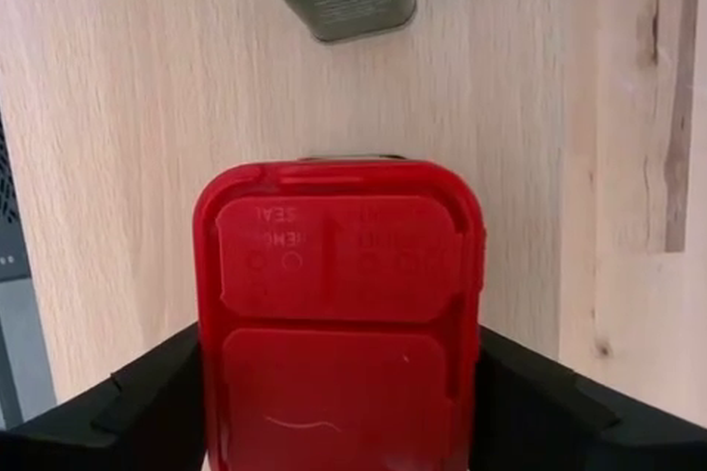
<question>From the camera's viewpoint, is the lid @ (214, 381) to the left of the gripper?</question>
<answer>Yes</answer>
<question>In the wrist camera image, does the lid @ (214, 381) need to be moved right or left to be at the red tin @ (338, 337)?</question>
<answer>Right</answer>
